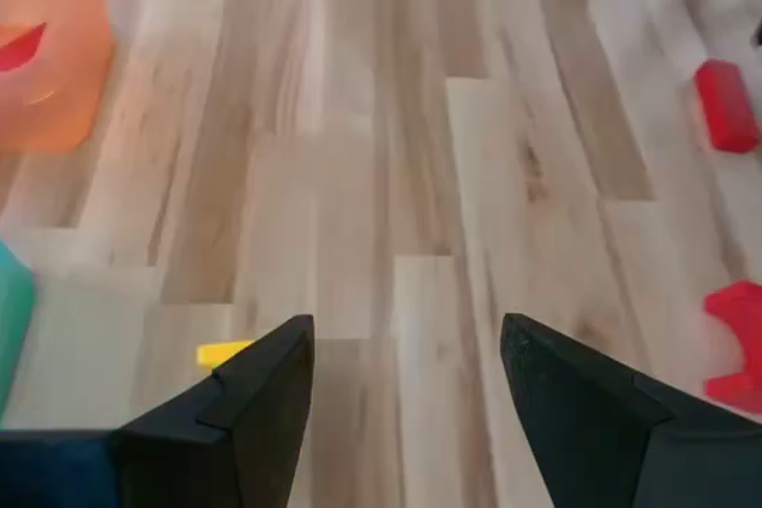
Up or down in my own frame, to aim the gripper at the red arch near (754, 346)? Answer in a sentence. In the gripper's own frame, pointing straight at the red arch near (754, 346) requires the gripper to move down.
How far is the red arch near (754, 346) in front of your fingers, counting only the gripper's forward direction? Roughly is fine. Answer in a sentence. Only counting the approach direction, the red arch near (754, 346) is forward of the fingertip plane by 0.12 meters.
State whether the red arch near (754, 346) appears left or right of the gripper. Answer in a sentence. Compared with the jaws, the red arch near (754, 346) is off to the right.
